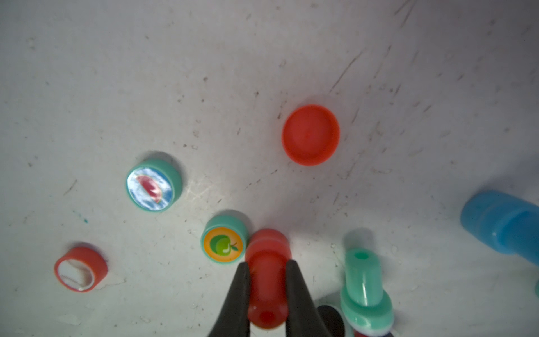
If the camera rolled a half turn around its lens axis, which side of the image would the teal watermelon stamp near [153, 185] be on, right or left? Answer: right
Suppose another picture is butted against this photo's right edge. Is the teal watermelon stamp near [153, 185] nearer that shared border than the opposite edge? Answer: no
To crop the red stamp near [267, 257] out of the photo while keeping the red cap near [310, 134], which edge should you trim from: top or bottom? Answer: bottom
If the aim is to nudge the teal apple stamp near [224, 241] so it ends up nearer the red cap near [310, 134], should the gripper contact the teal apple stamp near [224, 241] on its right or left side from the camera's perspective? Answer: left
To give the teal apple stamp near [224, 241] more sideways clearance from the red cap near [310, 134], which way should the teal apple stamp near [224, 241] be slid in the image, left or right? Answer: left
